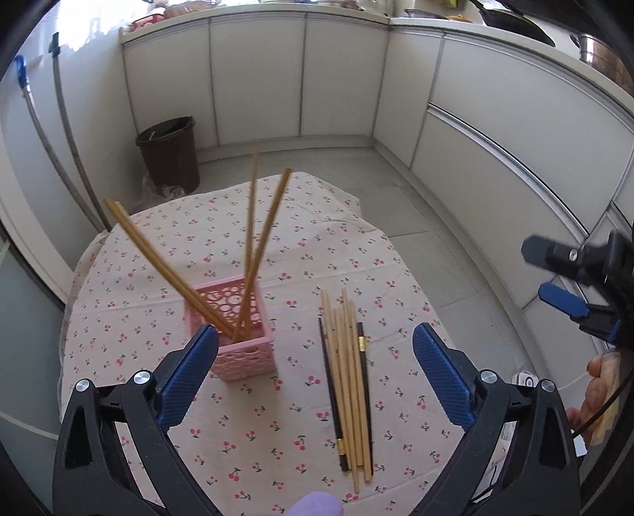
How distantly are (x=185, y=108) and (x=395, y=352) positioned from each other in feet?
3.835

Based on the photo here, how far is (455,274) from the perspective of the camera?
0.715 m

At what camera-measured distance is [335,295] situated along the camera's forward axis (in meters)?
0.341

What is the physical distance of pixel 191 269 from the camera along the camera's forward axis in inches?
13.47

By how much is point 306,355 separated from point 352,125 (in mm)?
1190

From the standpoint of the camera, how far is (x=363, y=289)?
1.147 ft

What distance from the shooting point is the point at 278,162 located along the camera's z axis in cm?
109.7

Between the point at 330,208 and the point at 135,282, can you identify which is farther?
the point at 330,208

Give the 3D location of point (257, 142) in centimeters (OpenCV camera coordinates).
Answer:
(-29.4, -57.3, 108.1)

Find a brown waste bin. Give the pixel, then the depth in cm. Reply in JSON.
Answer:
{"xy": [168, 153], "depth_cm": 71.4}

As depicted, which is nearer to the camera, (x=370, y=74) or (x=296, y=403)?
(x=296, y=403)

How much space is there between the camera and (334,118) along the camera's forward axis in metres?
1.080

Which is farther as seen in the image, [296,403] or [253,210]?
[296,403]

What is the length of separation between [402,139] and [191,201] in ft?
3.008

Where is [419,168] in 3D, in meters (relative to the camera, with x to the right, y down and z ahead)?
(0.424, -0.375, 0.904)

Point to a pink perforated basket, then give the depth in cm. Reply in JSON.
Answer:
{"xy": [241, 349], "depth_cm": 18.5}

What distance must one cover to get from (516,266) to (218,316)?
74.7 cm

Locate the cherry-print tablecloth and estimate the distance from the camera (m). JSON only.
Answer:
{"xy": [277, 436], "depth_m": 0.214}

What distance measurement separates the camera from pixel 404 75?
2.566ft

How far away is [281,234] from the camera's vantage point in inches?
15.74
